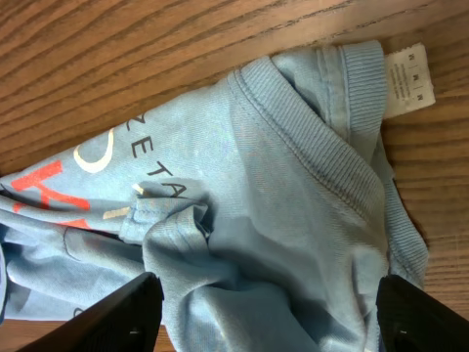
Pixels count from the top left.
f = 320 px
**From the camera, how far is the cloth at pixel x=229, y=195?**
Roughly 16.4 centimeters.

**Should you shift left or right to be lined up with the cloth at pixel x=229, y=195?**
Left.

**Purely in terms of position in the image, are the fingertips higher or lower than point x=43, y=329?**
Higher.

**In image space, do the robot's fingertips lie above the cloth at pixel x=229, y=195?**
No.

